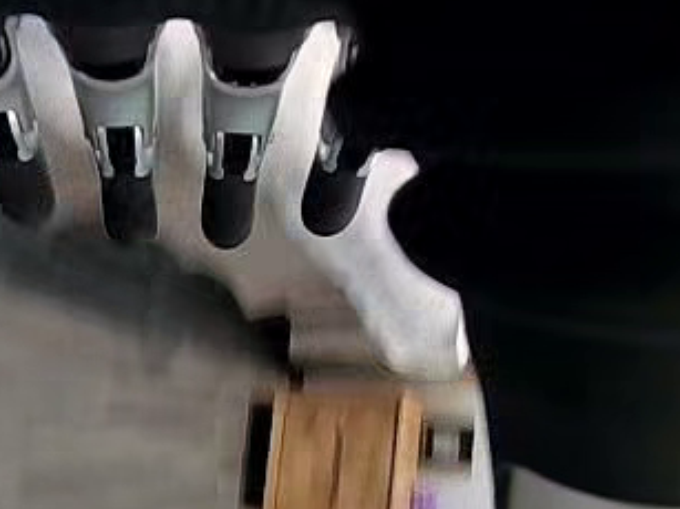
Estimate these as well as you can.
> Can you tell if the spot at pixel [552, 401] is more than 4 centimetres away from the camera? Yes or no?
Yes
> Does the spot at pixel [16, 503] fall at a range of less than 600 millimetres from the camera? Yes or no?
No
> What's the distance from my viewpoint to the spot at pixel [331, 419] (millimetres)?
1517 millimetres
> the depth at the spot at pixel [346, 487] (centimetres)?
146 centimetres
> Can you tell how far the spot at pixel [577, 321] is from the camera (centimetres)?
8 centimetres
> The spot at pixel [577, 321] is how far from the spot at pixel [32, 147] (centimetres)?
11 centimetres
